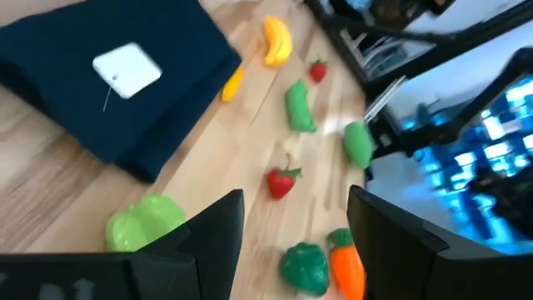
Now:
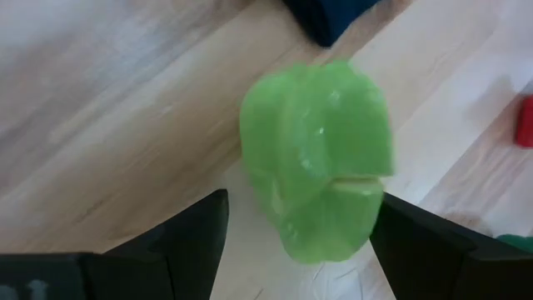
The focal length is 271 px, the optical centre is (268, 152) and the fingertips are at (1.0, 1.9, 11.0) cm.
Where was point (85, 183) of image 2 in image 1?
out of view
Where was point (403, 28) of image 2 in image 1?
[191, 161]
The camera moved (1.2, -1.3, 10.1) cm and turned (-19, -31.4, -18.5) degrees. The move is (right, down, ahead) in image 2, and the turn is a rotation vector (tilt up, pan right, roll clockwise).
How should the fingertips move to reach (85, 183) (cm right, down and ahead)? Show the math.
In image 1: out of view, so can't triangulate
Depth by eye ~ 9.5 cm
Right of the camera = (x - centre x) * depth / focal length = (85 - 268) * 9.5 / 271 = -6.4 cm
Down from the camera = (y - centre y) * depth / focal length = (183 - 152) * 9.5 / 271 = 1.1 cm
From the fingertips = (right, down, depth) - fingertips = (-6.4, 1.1, 9.5) - (1.0, 1.9, 11.0) = (-7.4, -0.8, -1.5) cm
Would the fingertips close on that exact spot? no
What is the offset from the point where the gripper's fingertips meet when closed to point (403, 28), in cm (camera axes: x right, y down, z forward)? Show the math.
In image 1: (191, 161)
Lens distortion: small
Corrected for the turn = (191, 161) rotated by (19, 31.4, 18.5) degrees = (359, 66)
Shift in x = 359 - 403 = -44 px
Pixels from centre = 359 - 268 = 91 px
Depth = (focal length * move right - pixels from centre * move ahead) / shift = (271 * 1.2 - 91 * 10.1) / (-44) = (325.2 - 919.1) / (-44) = -593.9 / (-44) = 13.5 cm
Right of the camera = (x - centre x) * depth / focal length = (403 - 268) * 13.5 / 271 = 6.7 cm
Down from the camera = (y - centre y) * depth / focal length = (28 - 152) * 13.5 / 271 = -6.2 cm
From the fingertips = (right, down, depth) - fingertips = (6.7, -6.2, 13.5) - (1.0, 1.9, 11.0) = (5.7, -8.1, 2.5) cm
Would the fingertips close on that exact spot? no
